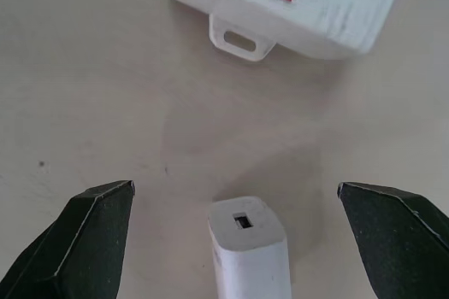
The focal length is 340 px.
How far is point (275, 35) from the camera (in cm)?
10.5
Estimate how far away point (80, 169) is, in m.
0.119
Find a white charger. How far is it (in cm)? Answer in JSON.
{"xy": [247, 232], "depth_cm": 10.0}
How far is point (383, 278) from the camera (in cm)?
8.1
